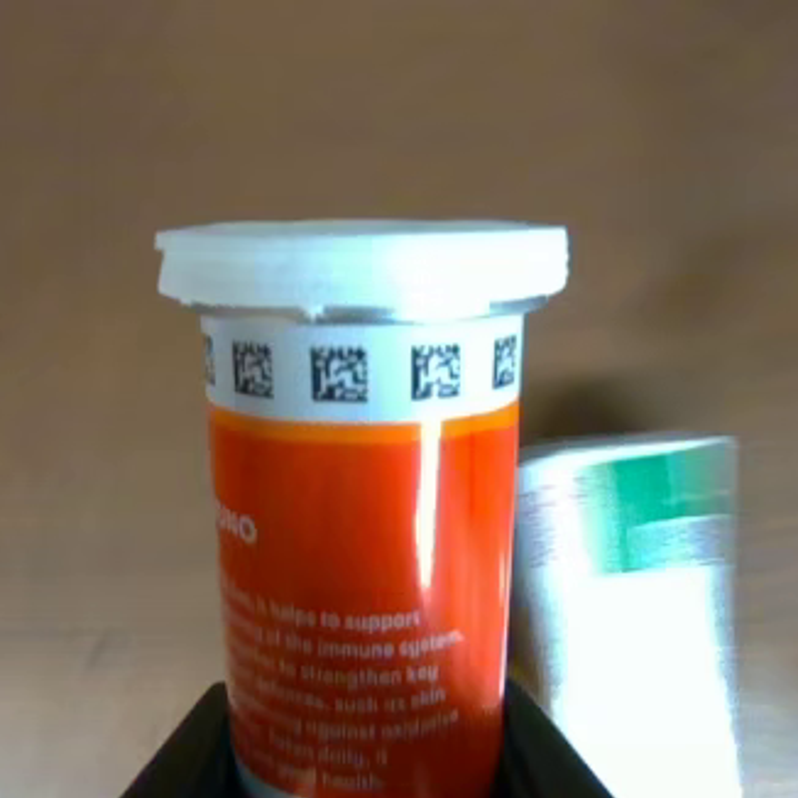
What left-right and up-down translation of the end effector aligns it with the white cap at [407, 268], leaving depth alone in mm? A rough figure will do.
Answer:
right 3 mm; up 57 mm
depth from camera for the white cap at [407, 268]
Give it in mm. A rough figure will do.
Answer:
~60 mm
